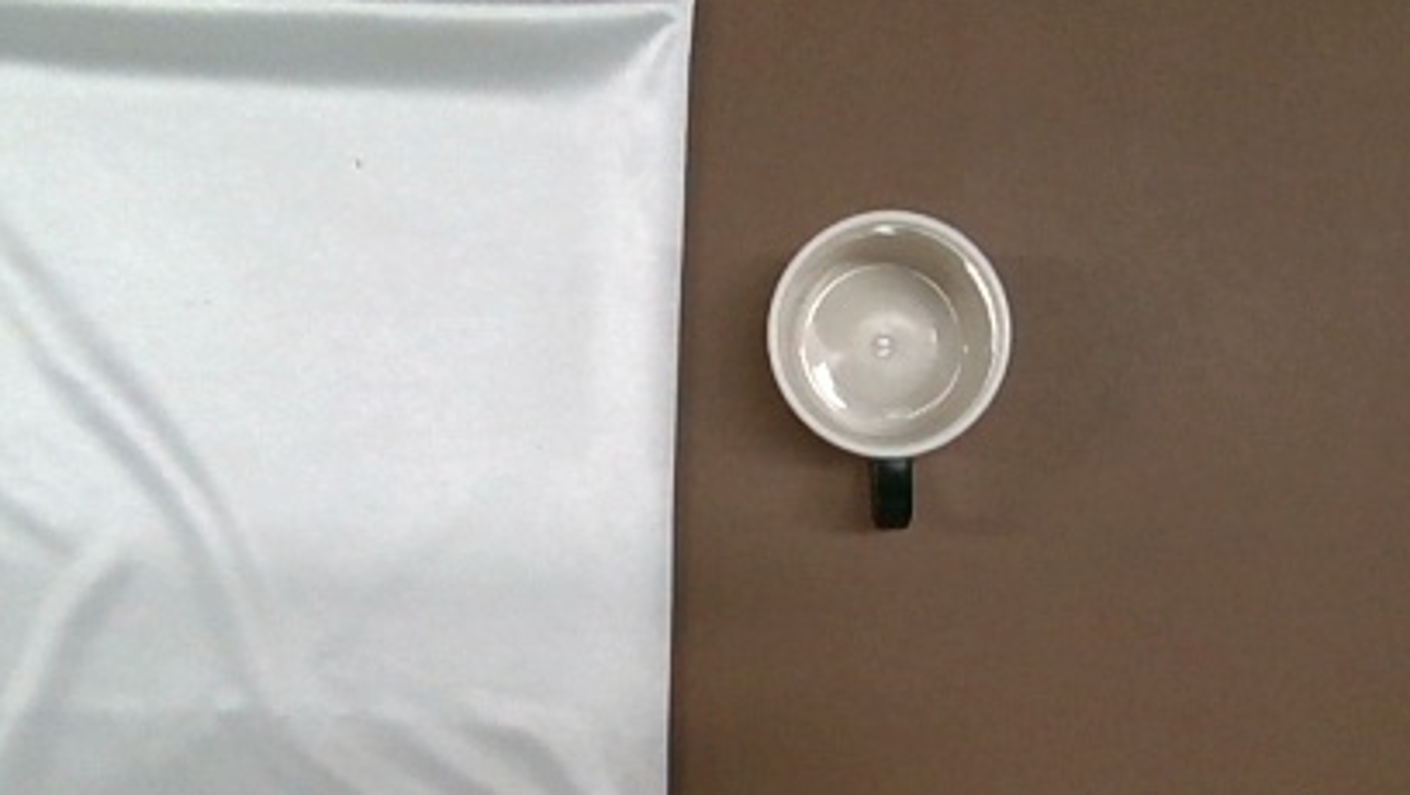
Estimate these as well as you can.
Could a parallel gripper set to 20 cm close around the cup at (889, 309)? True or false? true
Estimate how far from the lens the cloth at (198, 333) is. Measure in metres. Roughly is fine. The camera is 0.61 m from the cloth at (198, 333).
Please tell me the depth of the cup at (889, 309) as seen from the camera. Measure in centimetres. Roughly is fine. 60 cm or so.
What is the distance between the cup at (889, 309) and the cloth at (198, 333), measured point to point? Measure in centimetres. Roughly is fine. 31 cm
